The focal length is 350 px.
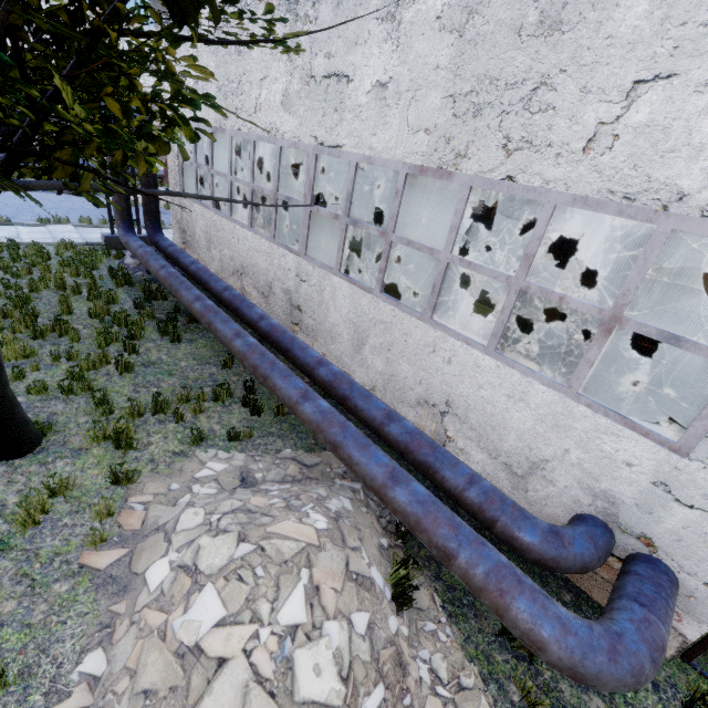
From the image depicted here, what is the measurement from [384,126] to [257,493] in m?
6.55

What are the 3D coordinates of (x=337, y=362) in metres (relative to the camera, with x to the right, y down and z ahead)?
(-0.39, 0.20, 8.70)

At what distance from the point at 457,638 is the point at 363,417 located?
337cm

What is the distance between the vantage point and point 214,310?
342 inches

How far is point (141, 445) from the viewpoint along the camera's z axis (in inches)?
250

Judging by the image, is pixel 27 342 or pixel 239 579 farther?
pixel 27 342

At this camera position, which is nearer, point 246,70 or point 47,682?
point 47,682

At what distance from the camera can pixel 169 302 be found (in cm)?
1154

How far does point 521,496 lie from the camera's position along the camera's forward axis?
5.87 meters

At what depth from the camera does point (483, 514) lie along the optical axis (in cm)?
501

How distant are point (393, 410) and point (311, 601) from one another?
10.8ft

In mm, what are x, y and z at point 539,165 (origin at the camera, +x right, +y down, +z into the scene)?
(2445, -2489, 4672)

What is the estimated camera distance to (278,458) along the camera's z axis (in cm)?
661

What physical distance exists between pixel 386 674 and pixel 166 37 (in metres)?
6.78

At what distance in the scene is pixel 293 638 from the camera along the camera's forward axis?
11.8 ft

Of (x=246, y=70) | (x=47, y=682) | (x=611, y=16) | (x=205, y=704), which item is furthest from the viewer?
(x=246, y=70)

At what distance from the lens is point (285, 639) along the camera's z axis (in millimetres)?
3561

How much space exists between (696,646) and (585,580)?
1291 mm

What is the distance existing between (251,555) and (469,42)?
7308 millimetres

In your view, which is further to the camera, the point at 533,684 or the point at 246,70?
the point at 246,70

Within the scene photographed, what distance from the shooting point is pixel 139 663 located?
11.5 feet

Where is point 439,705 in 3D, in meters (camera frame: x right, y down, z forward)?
(0.95, 3.91, 3.94)

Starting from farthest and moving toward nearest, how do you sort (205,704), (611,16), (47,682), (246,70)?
(246,70) > (611,16) > (47,682) > (205,704)
